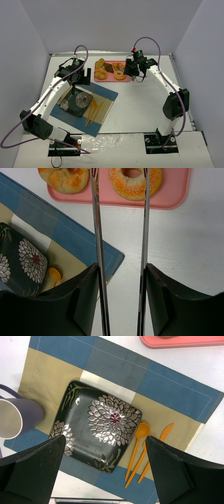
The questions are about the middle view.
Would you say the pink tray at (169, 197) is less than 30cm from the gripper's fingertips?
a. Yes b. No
a. Yes
